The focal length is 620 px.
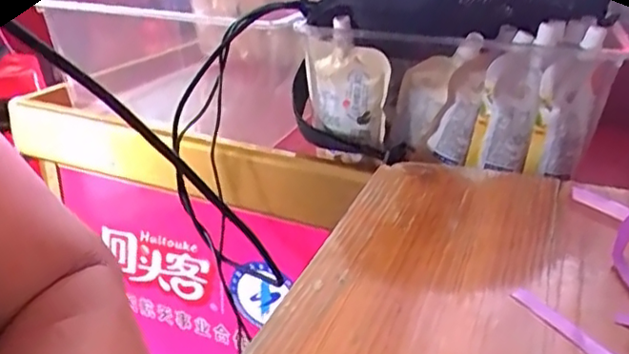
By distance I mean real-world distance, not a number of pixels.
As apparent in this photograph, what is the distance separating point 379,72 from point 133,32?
48.7cm

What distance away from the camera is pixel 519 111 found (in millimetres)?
563

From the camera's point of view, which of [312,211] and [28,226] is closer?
[28,226]

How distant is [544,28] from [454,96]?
98mm

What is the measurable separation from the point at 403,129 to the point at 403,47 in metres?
0.09

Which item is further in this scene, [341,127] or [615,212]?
[341,127]

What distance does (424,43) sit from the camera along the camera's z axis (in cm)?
54.4

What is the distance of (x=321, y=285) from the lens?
1.223ft

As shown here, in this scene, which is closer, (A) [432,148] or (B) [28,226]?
(B) [28,226]

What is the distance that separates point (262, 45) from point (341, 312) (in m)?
0.37

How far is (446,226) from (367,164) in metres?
0.18

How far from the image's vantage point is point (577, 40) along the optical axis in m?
0.56

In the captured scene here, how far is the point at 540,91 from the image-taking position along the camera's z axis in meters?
0.54

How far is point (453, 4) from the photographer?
1.649 feet

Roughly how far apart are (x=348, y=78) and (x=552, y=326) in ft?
1.10

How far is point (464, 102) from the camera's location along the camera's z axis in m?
0.56

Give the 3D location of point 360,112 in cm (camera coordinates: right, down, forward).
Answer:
(4.5, -6.3, 60.0)

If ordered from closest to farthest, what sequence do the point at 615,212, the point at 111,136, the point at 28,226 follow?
the point at 28,226
the point at 615,212
the point at 111,136

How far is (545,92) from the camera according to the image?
53.4 cm

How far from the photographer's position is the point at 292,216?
2.044ft

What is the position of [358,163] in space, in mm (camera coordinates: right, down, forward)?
(44, -14, 612)

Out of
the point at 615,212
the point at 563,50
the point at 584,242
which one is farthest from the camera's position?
the point at 563,50

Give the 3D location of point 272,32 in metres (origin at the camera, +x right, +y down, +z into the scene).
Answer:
(-0.043, -0.147, 0.628)
